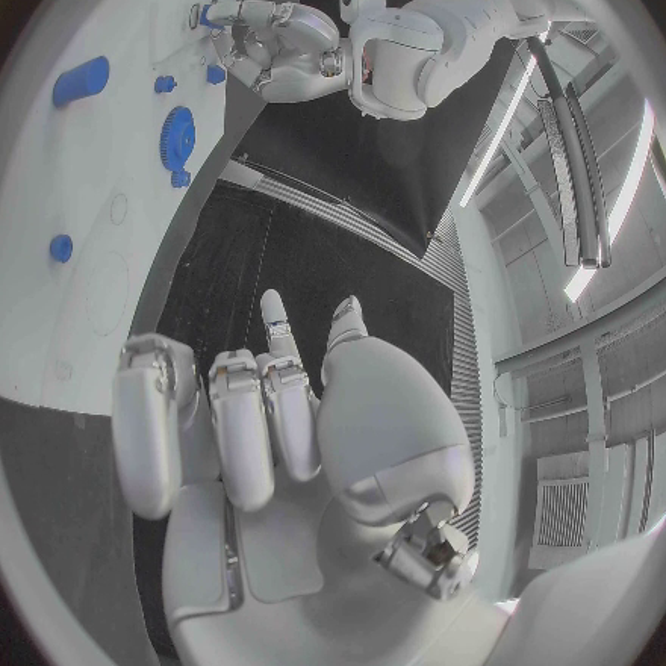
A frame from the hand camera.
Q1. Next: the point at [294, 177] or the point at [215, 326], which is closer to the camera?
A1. The point at [215, 326].

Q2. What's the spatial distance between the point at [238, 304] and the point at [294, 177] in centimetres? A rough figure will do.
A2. 46 cm.

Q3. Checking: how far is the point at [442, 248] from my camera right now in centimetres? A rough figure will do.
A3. 109 cm.

